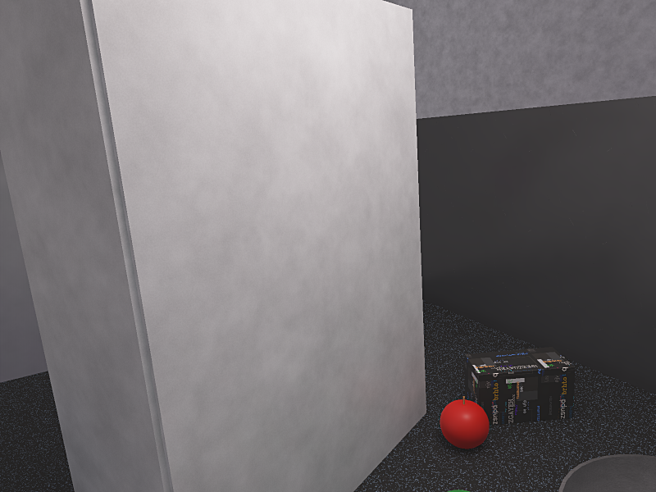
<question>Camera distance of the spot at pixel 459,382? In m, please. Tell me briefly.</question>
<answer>The spot at pixel 459,382 has a depth from the camera of 0.800 m.</answer>
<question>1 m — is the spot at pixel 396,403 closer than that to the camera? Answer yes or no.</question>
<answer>yes</answer>
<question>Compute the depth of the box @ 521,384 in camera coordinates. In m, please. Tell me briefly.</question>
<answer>From the lens, the box @ 521,384 is about 0.669 m away.</answer>
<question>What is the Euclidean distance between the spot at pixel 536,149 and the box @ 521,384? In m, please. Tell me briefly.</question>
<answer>The real-world distance between the spot at pixel 536,149 and the box @ 521,384 is approximately 0.412 m.</answer>
